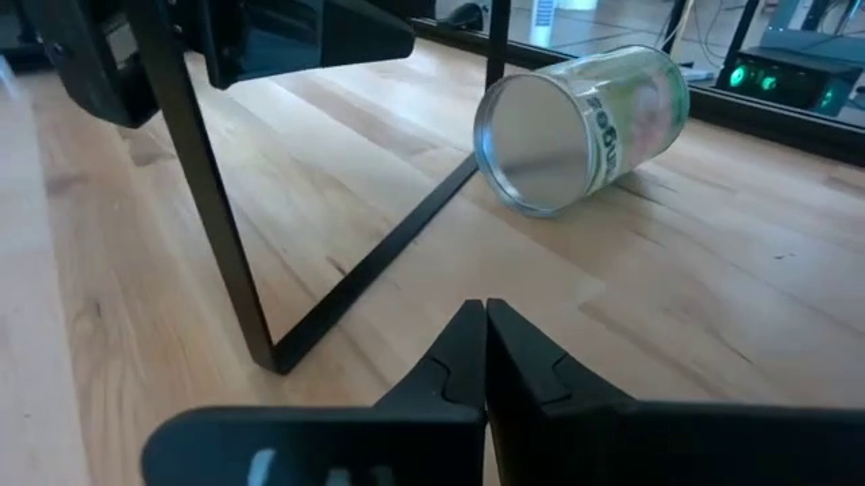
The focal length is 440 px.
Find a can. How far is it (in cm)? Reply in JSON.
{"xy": [577, 119], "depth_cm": 19.1}
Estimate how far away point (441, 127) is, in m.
0.337
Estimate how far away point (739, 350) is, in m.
0.156
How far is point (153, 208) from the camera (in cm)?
23.7
